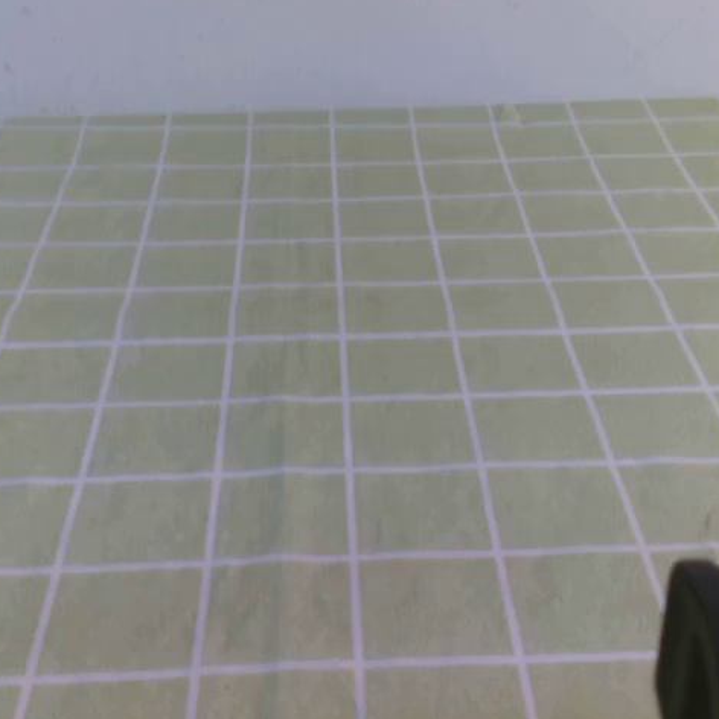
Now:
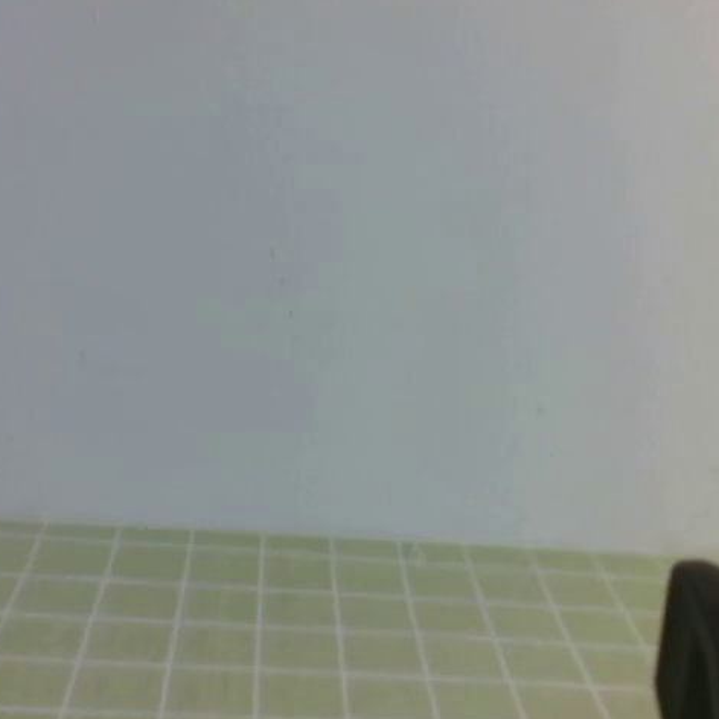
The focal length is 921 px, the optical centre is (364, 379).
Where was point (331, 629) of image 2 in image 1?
[417, 196]
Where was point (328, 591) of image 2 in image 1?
[410, 160]
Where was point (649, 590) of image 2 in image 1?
out of view
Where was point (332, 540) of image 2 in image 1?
[411, 110]
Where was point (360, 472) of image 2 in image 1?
[437, 19]
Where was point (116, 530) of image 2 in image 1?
[165, 118]
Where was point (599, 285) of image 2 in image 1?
out of view
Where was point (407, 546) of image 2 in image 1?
[499, 109]
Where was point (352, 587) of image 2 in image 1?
[438, 154]
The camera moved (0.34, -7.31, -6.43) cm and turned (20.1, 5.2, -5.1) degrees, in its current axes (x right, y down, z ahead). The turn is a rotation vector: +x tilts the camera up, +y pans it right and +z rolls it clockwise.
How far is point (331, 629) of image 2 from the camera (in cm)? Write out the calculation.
Same point in image 1: (417, 196)
Lens distortion: small
Corrected for the turn = (417, 196) rotated by (-20.1, -5.2, 5.1) degrees = (334, 524)
Disparity in y = 524 - 629 = -105 px
Pixels from centre = 524 - 379 = 145 px
Depth = (focal length × move down - pixels from centre × move ahead) / disparity = (921 × (-7.31) - 145 × (-6.43)) / (-105) = (-6732.51 - (-932.35)) / (-105) = -5800.16 / (-105) = 55.2 cm
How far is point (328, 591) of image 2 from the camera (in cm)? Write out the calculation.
Same point in image 1: (410, 160)
Lens distortion: small
Corrected for the turn = (410, 160) rotated by (-20.1, -5.2, 5.1) degrees = (330, 489)
Disparity in y = 489 - 591 = -102 px
Pixels from centre = 489 - 379 = 110 px
Depth = (focal length × move down - pixels from centre × move ahead) / disparity = (921 × (-7.31) - 110 × (-6.43)) / (-102) = (-6732.51 - (-707.3)) / (-102) = -6025.21 / (-102) = 59.1 cm
